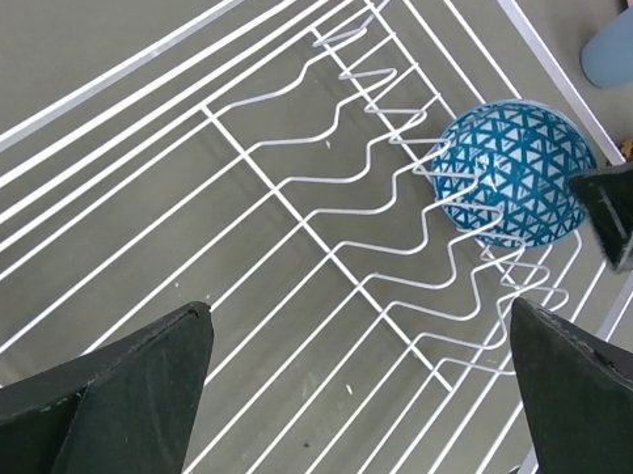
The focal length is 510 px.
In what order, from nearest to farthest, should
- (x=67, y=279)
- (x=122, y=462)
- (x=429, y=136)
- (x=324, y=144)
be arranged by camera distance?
(x=122, y=462), (x=67, y=279), (x=324, y=144), (x=429, y=136)

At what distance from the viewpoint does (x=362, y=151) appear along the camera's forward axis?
411mm

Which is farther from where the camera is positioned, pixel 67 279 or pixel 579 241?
pixel 579 241

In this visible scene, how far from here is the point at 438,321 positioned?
410 mm

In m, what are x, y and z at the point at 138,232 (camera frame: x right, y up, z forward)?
(-0.113, 0.003, 0.335)

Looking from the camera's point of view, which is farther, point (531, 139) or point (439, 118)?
point (439, 118)

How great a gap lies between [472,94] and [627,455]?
43.8 centimetres

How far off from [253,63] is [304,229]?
0.428 ft

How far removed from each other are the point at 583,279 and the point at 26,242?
1.538ft

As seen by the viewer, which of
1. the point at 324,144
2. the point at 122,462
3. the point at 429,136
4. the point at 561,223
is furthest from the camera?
the point at 429,136

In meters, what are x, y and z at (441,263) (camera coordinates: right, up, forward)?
(0.104, -0.022, 0.421)

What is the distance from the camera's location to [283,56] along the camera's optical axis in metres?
0.400

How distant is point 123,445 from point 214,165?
0.919 feet

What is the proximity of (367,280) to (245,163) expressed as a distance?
0.125m

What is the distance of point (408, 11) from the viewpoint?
1.501 ft

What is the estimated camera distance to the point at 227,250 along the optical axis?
355mm

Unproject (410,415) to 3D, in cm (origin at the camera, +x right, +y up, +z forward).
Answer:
(7.3, -13.7, 38.5)

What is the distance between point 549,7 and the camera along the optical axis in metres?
0.538

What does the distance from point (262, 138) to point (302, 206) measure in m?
0.057

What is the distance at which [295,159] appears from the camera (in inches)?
15.25

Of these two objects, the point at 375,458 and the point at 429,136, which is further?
the point at 429,136

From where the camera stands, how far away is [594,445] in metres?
0.090

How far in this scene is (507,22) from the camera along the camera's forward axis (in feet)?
1.657
